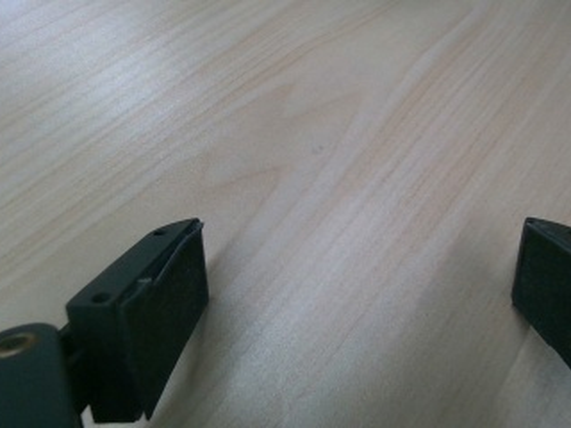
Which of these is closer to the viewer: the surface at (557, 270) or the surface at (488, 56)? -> surface at (557, 270)
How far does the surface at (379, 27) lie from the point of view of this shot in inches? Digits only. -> 6.1
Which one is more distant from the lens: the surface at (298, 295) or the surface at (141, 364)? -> surface at (298, 295)
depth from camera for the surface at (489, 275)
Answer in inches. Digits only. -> 4.0
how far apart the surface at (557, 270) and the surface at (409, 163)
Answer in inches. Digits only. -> 2.4
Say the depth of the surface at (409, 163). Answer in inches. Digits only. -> 4.8
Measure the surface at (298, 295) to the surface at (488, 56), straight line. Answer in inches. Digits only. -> 4.6
